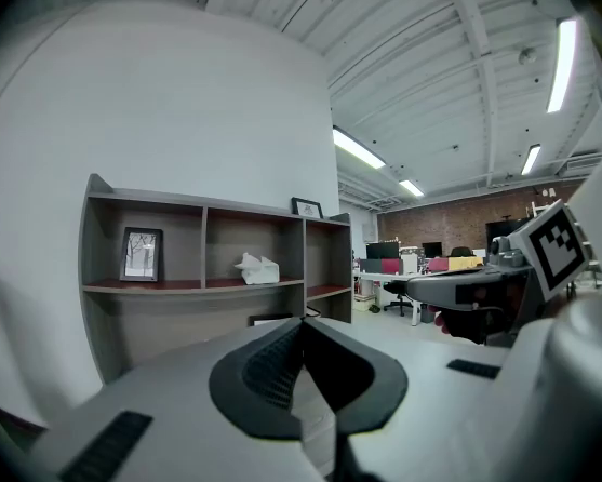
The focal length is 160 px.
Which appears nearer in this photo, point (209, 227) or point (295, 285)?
point (209, 227)

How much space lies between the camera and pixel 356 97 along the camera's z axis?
4.876 feet

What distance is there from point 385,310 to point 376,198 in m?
3.20

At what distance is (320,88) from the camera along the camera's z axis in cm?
88.9

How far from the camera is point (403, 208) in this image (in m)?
4.88

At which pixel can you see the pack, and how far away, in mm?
(258, 269), 452 mm

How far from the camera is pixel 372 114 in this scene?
1620mm

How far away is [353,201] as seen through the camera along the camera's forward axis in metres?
4.51

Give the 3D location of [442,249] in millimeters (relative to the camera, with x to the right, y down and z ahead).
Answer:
(4309, 286, 4086)

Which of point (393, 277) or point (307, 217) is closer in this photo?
point (307, 217)

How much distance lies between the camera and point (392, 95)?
4.452 feet

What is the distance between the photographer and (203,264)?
36.2cm

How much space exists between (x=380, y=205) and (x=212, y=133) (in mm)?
5541

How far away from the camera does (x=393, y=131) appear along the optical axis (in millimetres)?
2005

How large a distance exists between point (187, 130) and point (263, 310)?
72.5 centimetres

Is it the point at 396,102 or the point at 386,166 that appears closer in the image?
the point at 396,102

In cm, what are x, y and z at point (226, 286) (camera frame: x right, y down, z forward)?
(-19.5, 12.2, 39.8)

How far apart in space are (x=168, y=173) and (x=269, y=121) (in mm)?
498
